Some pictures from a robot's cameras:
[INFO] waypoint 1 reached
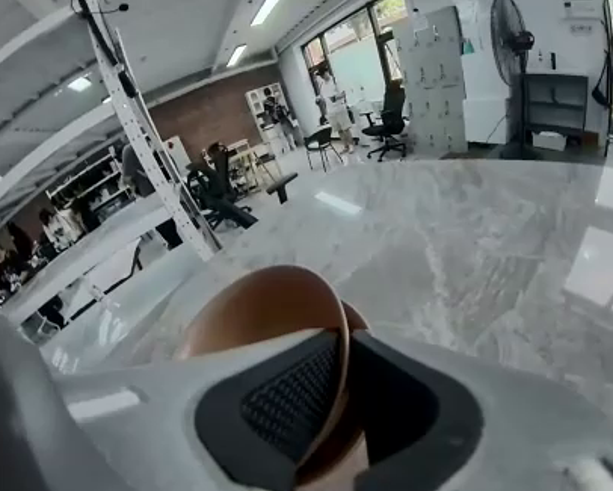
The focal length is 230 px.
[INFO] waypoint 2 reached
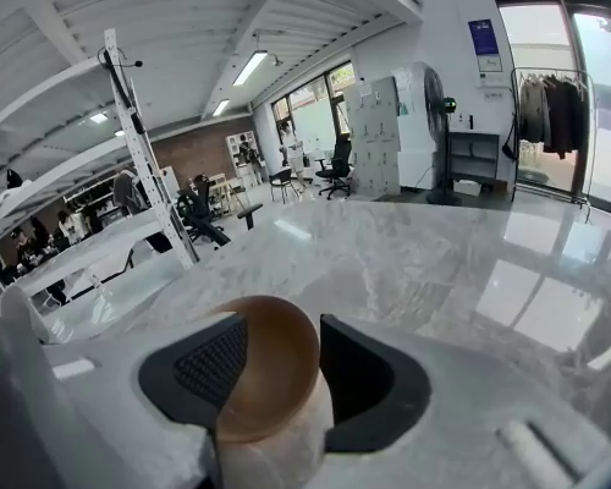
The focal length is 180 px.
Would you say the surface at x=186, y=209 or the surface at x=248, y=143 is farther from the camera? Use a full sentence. As for the surface at x=186, y=209 and the surface at x=248, y=143, the farther away is the surface at x=248, y=143.
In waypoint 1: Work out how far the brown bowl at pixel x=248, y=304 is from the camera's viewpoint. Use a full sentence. The estimated depth of the brown bowl at pixel x=248, y=304 from the camera is 0.15 m.
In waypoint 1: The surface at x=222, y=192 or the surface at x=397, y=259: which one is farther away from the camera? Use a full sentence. From the camera's viewpoint, the farther of the surface at x=222, y=192 and the surface at x=397, y=259 is the surface at x=222, y=192.
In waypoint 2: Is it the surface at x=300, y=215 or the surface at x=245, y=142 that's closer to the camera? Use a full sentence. Of the surface at x=300, y=215 and the surface at x=245, y=142, the one in front from the camera's view is the surface at x=300, y=215.
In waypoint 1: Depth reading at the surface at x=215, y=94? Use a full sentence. The surface at x=215, y=94 has a depth from the camera of 4.88 m.
